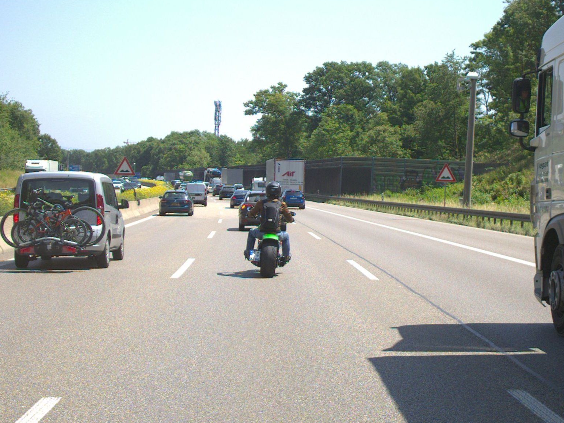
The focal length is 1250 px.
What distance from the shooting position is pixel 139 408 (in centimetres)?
871

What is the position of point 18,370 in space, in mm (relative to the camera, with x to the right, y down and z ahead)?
(-2198, 1318, 10442)

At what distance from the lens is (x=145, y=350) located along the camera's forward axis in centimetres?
1181

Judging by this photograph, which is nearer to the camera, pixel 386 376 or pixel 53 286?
pixel 386 376

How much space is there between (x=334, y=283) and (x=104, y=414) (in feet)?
40.0

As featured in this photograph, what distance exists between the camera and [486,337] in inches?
516

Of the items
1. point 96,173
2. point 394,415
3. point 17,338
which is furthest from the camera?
point 96,173

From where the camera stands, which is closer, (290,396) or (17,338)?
(290,396)

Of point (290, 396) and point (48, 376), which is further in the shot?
point (48, 376)

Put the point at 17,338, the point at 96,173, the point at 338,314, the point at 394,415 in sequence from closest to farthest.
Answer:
the point at 394,415 < the point at 17,338 < the point at 338,314 < the point at 96,173

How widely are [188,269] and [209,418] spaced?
15106mm

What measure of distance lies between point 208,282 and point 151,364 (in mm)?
9596

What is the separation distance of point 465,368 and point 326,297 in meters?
7.07

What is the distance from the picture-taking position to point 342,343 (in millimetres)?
12434

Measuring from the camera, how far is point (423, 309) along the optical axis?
16.0 meters

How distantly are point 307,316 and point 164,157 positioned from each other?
53703mm

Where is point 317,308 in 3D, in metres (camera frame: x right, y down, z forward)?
(0.46, 1.24, 16.15)

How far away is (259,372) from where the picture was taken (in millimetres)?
10421

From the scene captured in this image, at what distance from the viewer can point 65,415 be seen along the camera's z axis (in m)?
8.41

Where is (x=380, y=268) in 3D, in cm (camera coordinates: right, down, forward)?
(193, 111, 2463)

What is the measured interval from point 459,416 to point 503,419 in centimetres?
30

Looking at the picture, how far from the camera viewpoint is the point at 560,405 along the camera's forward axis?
9.09m

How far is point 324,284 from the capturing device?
1999cm
